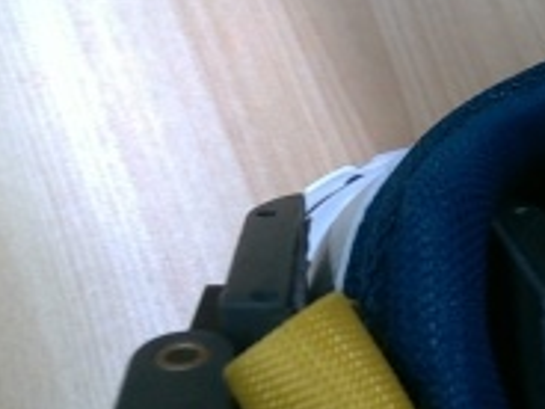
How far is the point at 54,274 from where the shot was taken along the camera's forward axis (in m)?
0.168

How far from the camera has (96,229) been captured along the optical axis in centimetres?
16.8

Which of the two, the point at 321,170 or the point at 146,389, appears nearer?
the point at 146,389

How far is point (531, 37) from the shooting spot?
0.534ft

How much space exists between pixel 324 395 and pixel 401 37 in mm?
122

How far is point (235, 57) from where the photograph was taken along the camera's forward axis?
17.1 cm

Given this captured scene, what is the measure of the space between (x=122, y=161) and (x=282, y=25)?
55 millimetres

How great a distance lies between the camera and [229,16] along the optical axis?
0.172 meters

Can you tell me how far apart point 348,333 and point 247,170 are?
10.0 cm

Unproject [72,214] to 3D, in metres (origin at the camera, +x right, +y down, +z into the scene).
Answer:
(-0.050, 0.003, 0.170)

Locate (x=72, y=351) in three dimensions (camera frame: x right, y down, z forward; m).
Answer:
(-0.049, 0.036, 0.165)

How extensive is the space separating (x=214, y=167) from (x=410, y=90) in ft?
0.178

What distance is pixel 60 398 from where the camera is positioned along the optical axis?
163 millimetres

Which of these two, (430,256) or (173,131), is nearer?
(430,256)

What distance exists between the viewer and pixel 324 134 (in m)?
0.165

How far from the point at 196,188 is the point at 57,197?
0.036 m

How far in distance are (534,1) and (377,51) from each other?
1.74 inches

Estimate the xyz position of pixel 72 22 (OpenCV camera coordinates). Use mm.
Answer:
(-53, -49, 177)

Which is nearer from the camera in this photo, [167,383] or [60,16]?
[167,383]

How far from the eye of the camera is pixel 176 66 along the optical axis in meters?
0.172

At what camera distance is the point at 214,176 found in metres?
0.167
